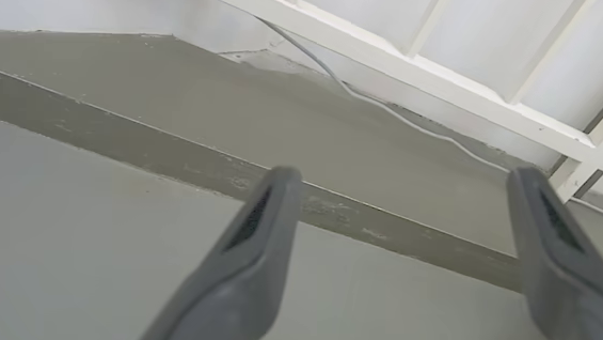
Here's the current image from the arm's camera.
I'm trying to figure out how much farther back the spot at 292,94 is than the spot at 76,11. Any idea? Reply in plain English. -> About 0.137 m further away.
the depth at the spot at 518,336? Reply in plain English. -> It's roughly 0.795 m from the lens.
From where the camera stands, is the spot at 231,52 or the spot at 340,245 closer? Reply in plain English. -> Looks like the spot at 340,245.
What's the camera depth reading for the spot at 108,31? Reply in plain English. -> About 0.840 m.
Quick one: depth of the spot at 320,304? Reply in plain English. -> I'd estimate 0.708 m.
